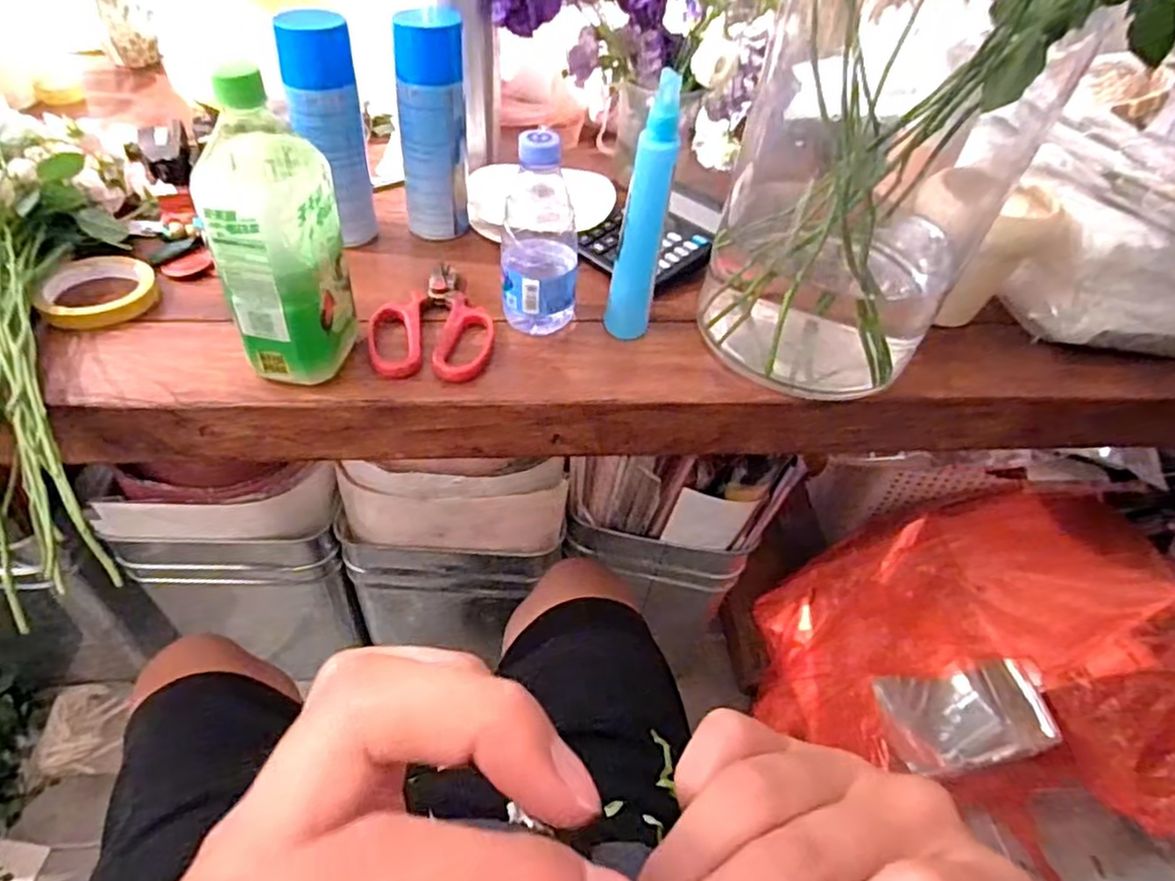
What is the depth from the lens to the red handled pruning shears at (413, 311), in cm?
59.9
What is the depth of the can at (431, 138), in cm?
65.5
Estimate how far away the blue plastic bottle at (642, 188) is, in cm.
53.3
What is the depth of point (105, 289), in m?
0.591
